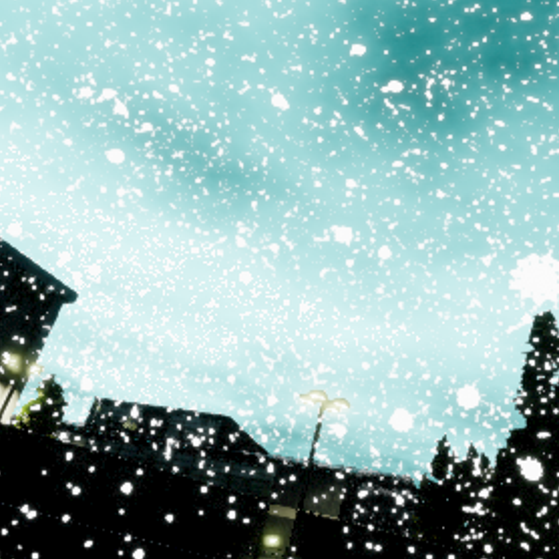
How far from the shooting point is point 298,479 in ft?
113

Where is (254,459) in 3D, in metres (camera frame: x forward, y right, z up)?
(36.02, -1.13, -9.71)

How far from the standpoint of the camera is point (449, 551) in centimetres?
2382

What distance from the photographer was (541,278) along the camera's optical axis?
1.65m

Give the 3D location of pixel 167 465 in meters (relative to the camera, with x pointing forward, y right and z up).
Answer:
(38.25, -6.12, -10.52)

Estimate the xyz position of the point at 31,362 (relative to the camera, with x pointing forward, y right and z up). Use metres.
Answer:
(39.41, -14.26, -4.75)

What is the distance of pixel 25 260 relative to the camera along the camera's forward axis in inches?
1602

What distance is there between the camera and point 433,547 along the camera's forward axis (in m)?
23.9

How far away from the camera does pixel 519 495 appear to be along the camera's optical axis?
35.6 metres

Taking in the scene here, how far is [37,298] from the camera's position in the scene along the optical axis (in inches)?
1690

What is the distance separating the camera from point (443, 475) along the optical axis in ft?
110

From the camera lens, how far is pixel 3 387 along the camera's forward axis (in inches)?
1620
